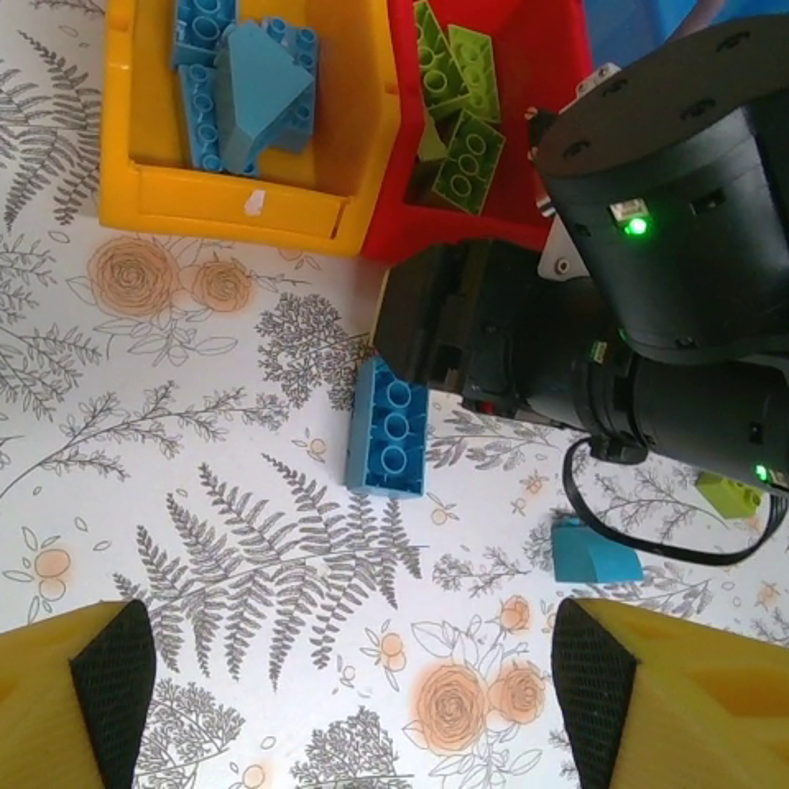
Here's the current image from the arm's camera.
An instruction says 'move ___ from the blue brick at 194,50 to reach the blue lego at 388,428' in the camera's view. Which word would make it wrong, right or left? Left.
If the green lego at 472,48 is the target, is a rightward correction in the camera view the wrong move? No.
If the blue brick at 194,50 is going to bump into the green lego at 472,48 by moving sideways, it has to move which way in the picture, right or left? Right.
